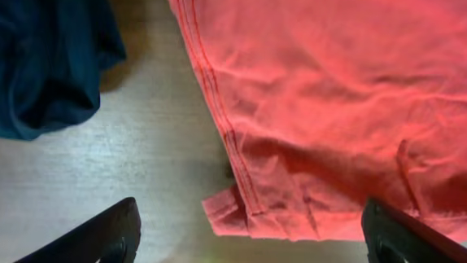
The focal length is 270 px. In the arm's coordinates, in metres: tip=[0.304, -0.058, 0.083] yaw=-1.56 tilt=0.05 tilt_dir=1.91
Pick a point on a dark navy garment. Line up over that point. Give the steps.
Dark navy garment: pixel (41, 51)
Spot straight below the gripper: (259, 103)
Gap right in the image ≈ -0.111 m
Gap up in the image ≈ 0.041 m
Image right, in the arm's axes = (cos(yaw), sin(yaw)) = (cos(-1.56), sin(-1.56)) = (0.011, -1.000)
Image up, in the arm's axes = (-sin(yaw), cos(yaw)) = (1.000, 0.011)
Move = gap right · image right + gap up · image up = -0.111 · (0.011, -1.000) + 0.041 · (1.000, 0.011) = (0.040, 0.111) m
Goal = tip + move = (0.304, -0.058) + (0.040, 0.111) = (0.344, 0.053) m
Distance to move = √(0.040² + 0.111²) = 0.118 m
Lined up already (within 0.02 m)? 0.118 ≥ 0.02, so no
